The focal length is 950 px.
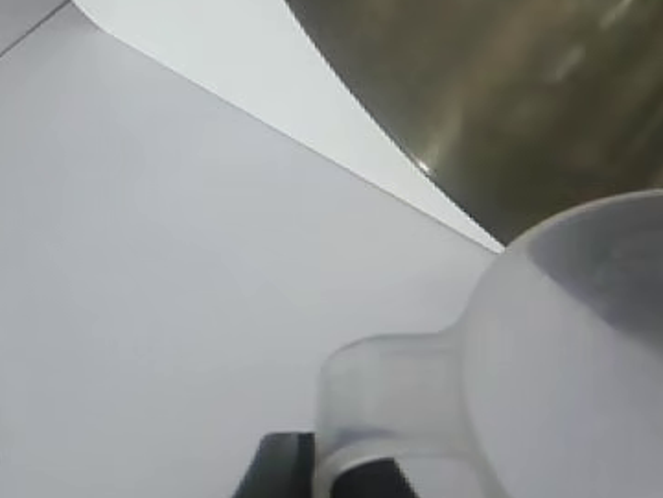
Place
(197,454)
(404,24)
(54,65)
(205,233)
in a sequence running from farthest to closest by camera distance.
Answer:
(54,65)
(205,233)
(197,454)
(404,24)

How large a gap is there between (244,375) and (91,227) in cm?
14.0

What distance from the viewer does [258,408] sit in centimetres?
45.1

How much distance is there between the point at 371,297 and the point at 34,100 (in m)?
0.271

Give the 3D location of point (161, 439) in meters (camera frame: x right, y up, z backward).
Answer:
(-0.080, -0.090, -0.449)

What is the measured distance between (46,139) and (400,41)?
1.373 ft

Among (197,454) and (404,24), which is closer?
(404,24)

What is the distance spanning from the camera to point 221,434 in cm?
44.6

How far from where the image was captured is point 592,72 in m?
0.226

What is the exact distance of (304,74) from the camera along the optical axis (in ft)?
1.537

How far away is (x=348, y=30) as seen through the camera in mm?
207

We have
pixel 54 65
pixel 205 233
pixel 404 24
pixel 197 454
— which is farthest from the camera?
pixel 54 65

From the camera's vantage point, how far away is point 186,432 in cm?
44.9

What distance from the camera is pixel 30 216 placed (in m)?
0.552

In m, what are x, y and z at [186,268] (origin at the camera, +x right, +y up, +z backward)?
(-0.077, -0.010, -0.511)

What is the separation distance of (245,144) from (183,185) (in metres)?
0.044

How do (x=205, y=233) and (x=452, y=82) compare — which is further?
(x=205, y=233)

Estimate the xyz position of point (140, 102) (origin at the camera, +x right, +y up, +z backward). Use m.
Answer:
(-0.118, 0.090, -0.594)

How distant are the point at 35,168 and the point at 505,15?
413 mm

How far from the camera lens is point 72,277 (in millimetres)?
520

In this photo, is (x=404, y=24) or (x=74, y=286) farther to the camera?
(x=74, y=286)

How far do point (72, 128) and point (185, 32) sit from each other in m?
0.110

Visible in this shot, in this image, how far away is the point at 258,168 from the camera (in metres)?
0.548
